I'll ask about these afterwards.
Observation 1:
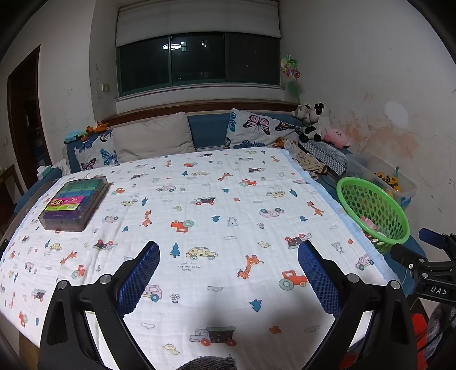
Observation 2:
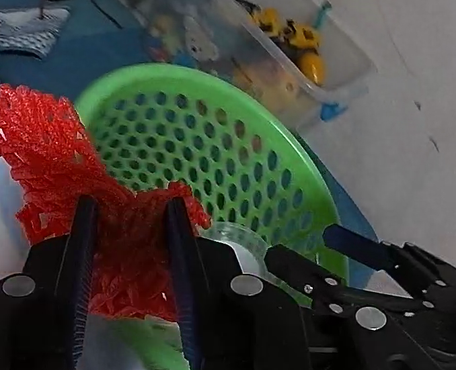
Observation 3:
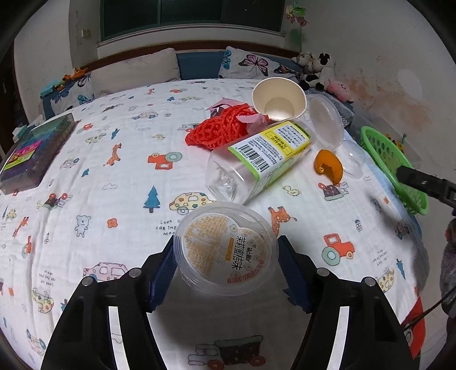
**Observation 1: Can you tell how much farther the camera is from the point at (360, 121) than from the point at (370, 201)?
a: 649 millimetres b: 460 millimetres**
b

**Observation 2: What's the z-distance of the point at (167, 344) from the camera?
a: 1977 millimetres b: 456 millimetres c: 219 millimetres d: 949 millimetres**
c

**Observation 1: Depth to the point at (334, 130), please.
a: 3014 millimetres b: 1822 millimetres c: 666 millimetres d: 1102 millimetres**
d

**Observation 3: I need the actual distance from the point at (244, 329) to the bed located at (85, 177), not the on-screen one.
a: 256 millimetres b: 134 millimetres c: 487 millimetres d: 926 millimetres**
a

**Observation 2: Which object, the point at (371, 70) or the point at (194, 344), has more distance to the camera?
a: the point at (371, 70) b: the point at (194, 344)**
a

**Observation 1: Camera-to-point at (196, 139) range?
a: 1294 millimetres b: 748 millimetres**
a

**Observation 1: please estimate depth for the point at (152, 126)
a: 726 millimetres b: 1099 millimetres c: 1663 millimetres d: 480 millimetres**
b

